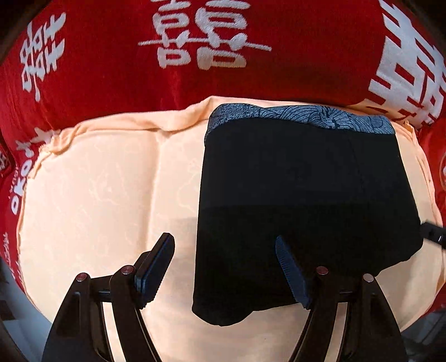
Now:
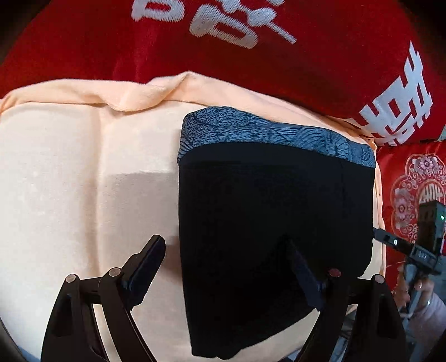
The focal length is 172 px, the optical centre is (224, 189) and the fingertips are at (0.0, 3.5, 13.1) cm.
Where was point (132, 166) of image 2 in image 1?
[179, 166]
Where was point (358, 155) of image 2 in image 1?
[366, 123]
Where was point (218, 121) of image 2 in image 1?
[222, 112]
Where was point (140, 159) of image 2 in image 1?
[184, 162]
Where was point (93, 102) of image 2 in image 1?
[149, 127]
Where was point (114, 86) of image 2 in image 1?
[161, 114]
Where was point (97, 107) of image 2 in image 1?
[153, 131]
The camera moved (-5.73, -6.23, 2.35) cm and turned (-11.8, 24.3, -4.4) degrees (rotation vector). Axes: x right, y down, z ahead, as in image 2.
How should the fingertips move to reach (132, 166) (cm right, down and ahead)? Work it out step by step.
Same point in image 1: (179, 166)
Lens distortion: noticeable, but triangulation still works here
Corrected for the turn = (179, 166) rotated by (11.8, -24.3, 4.4) degrees = (83, 109)
Parallax in y = 109 - 166 = -57 px
Pixels from centre = 109 - 189 = -80 px
Depth = (focal length × move down - pixels from centre × move ahead) / parallax = (172 × (-6.23) - (-80) × 2.35) / (-57) = (-1071.56 - (-188)) / (-57) = -883.56 / (-57) = 15.5 cm
Right of the camera ≈ -9.2 cm
Down from the camera ≈ -2.3 cm
From the fingertips = (right, down, depth) - fingertips = (-9.2, -2.3, 15.5) - (0.0, 3.5, 13.1) = (-9.2, -5.8, 2.4) cm
Would closing now pinch that exact spot? no
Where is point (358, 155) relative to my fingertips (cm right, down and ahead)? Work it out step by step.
Same point in image 1: (366, 123)
Lens distortion: too large to triangulate
Estimated depth ≈ 16.2 cm
Right of the camera ≈ 16.7 cm
Down from the camera ≈ -4.2 cm
From the fingertips = (right, down, depth) - fingertips = (16.7, -4.2, 16.2) - (0.0, 3.5, 13.1) = (16.7, -7.7, 3.1) cm
Would closing now pinch that exact spot? no
